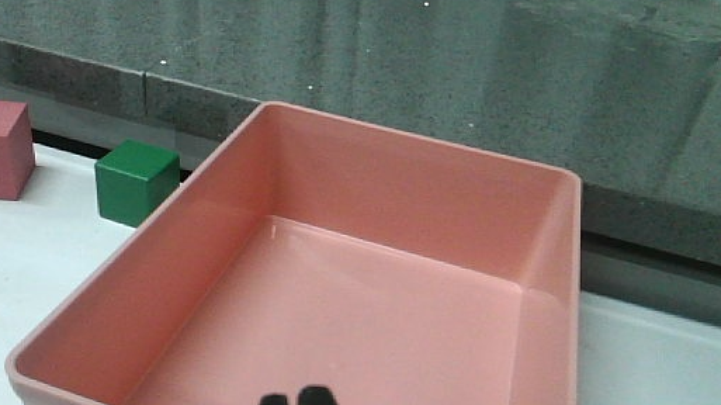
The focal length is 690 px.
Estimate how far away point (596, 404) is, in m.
0.454
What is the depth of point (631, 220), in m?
0.503
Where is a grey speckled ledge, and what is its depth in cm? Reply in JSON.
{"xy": [612, 85], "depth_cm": 66.5}
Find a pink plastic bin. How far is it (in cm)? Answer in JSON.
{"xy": [390, 267], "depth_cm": 54.3}
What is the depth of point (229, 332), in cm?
46.6
